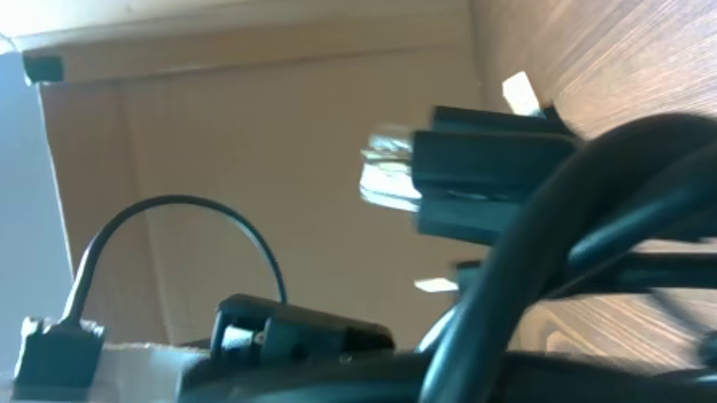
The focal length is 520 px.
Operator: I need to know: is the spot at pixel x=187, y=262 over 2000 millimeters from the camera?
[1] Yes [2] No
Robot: 2
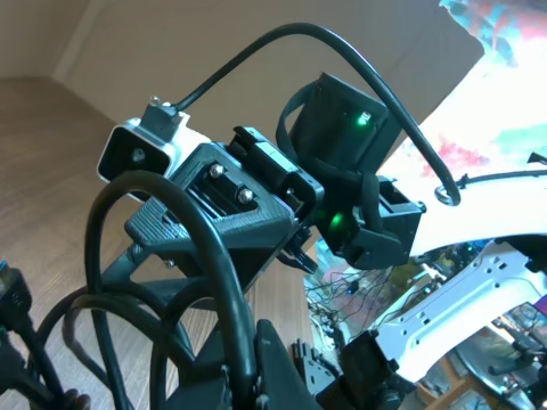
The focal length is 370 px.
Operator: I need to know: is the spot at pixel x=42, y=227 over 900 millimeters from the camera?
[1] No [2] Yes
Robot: 1
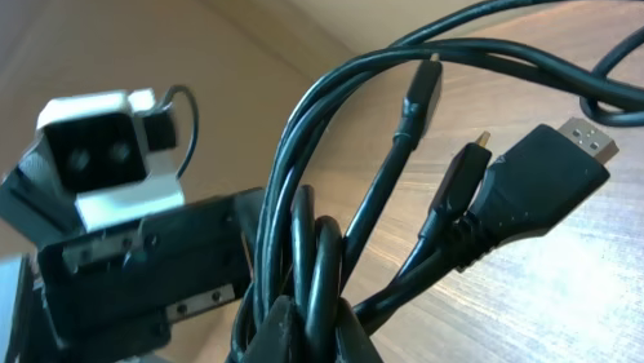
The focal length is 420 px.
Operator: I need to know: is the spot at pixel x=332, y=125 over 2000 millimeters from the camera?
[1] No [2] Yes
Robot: 1
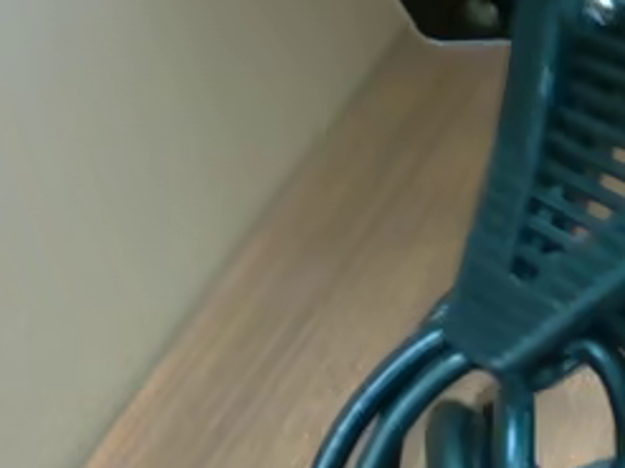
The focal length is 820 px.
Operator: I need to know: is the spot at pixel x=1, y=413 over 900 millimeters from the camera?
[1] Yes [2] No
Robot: 2
